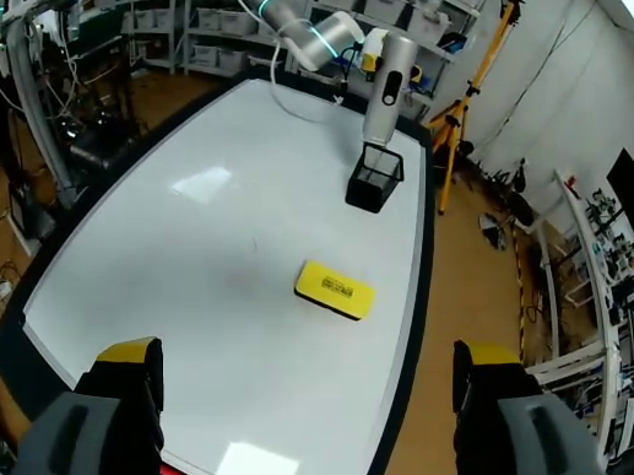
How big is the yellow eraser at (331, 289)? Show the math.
Physical size ≈ 10.9 cm
Opposite edges: (299, 275), (370, 307)
Apparent size = √((370 − 299)² + (307 − 275)²) = 78 px
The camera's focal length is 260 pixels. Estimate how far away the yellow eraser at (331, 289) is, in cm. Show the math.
Distance from the camera = focal length × physical size / apparent size = 260 × 10.9 / 78 = 36.3 cm
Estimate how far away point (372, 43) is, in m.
0.366
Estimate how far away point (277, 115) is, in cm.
60.8
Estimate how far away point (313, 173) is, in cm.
51.1
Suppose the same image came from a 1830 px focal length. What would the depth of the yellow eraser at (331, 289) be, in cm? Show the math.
Distance from the camera = focal length × physical size / apparent size = 1830 × 10.9 / 78 = 255.7 cm
